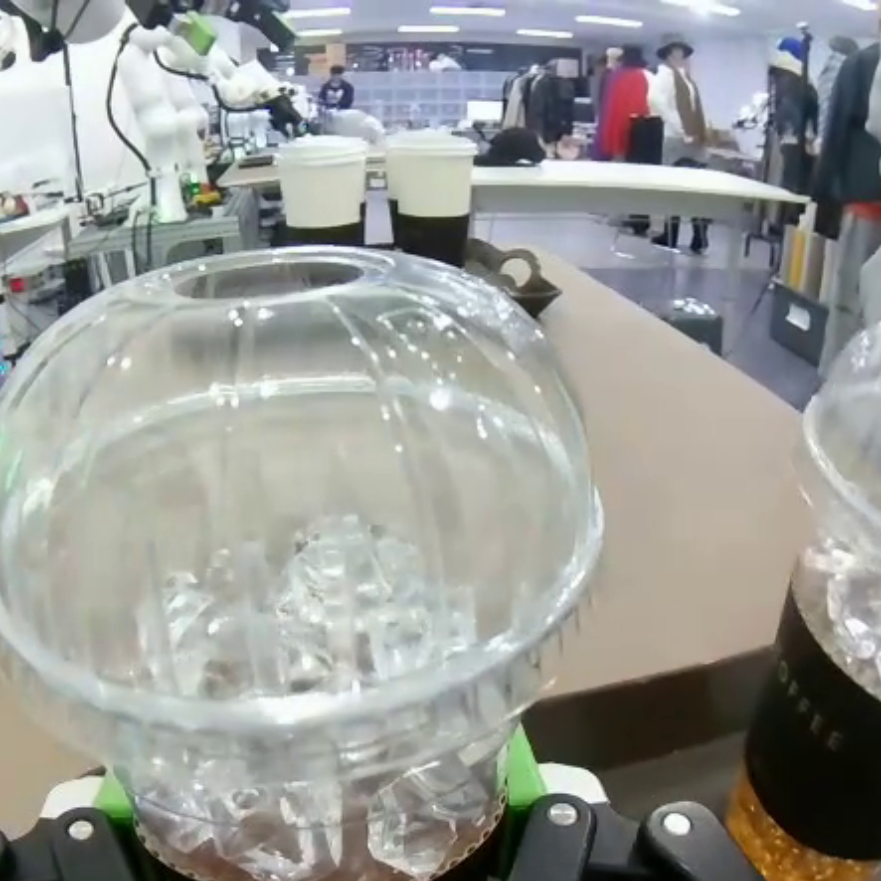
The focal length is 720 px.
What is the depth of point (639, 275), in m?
4.34
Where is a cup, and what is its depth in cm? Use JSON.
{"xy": [430, 164], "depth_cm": 65.8}
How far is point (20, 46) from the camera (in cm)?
203.8
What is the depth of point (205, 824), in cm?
9.4
